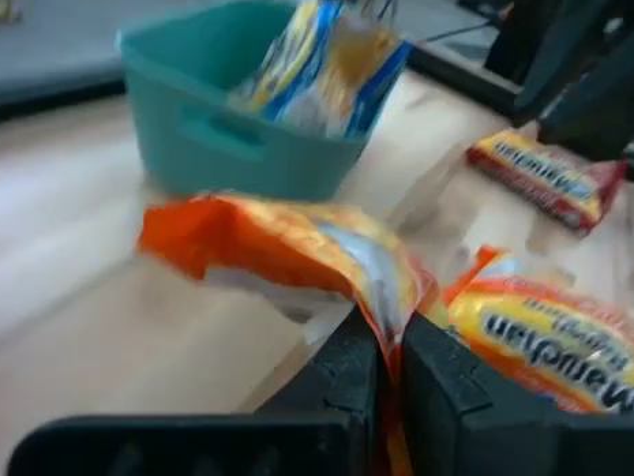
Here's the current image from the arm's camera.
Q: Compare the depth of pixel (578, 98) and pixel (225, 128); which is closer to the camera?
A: pixel (578, 98)
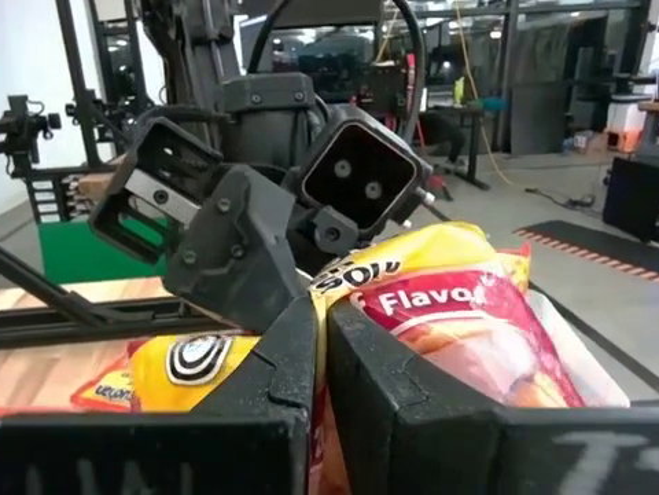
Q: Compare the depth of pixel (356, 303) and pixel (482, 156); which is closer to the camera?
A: pixel (356, 303)
